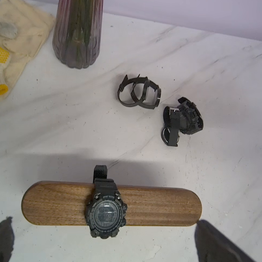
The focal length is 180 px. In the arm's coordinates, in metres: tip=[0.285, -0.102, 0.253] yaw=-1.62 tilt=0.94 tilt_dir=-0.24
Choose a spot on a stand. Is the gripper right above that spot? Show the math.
Stand: at (160, 206)
Spot straight below the gripper: (75, 224)
Gap right in the picture ≈ 0.117 m
Gap up in the picture ≈ 0.022 m
Picture right, in the arm's axes = (cos(yaw), sin(yaw)) = (cos(-1.62), sin(-1.62)) = (-0.049, -0.999)
Picture up, in the arm's axes = (-sin(yaw), cos(yaw)) = (0.999, -0.049)
Move = gap right * picture right + gap up * picture up = 0.117 * (-0.049, -0.999) + 0.022 * (0.999, -0.049) = (0.016, -0.118) m
Goal = tip + move = (0.285, -0.102) + (0.016, -0.118) = (0.301, -0.220) m
Distance to move = sqrt(0.016^2 + (-0.118)^2) = 0.119 m
Lined up (within 0.02 m)? 0.119 >= 0.02, so no
